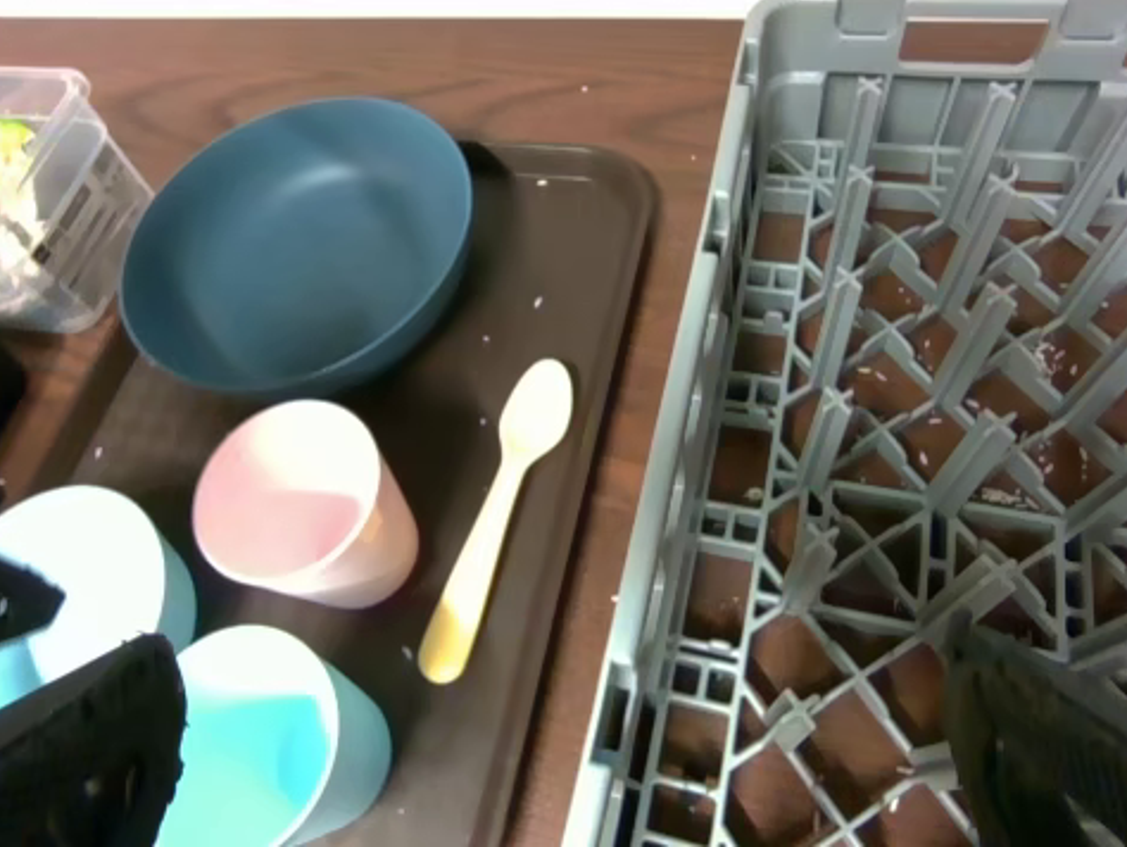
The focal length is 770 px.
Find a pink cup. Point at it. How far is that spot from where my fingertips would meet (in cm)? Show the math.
Where the fingertips would meet: pixel (545, 698), depth ≈ 9.5 cm
Pink cup: pixel (303, 515), depth ≈ 34.0 cm
Ahead = object depth - fingertip depth = 34.0 - 9.5 = 24.5 cm
Right of the fingertips ≈ -10.7 cm
Down from the fingertips ≈ 0.9 cm
Straight-line distance = √(ahead² + right² + down²) = √(24.5² + (-10.7)² + 0.9²) = 26.7 cm
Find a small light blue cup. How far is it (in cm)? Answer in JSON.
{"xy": [286, 736], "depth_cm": 33.1}
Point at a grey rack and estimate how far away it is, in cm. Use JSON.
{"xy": [985, 427], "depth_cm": 26.9}
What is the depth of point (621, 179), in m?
0.449
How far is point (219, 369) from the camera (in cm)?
42.3
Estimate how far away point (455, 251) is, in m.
0.417
